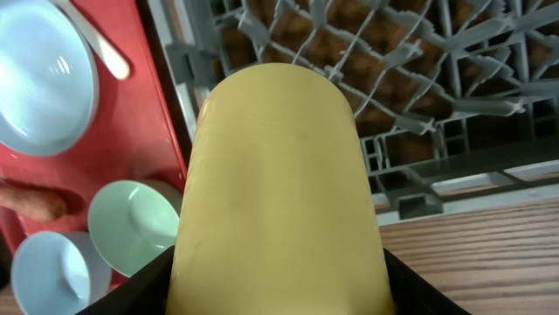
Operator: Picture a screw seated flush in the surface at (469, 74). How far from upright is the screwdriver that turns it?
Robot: 8 degrees
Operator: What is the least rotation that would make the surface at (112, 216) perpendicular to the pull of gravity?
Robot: 65 degrees
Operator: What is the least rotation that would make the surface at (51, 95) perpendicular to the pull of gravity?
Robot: 2 degrees
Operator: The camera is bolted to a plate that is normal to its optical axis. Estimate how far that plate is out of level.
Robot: 16 degrees
